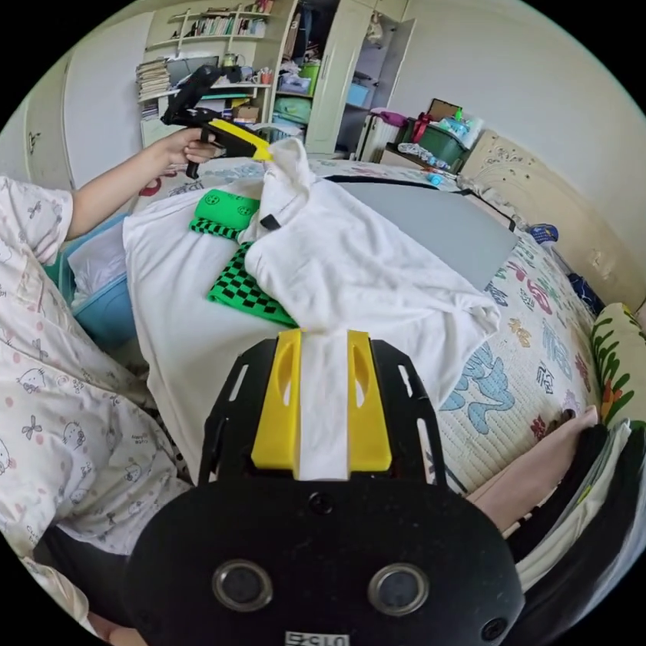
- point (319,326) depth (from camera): 243 mm
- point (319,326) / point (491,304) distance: 337 mm
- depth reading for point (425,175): 1250 mm
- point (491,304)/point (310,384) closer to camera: Point (310,384)
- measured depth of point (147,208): 360 mm
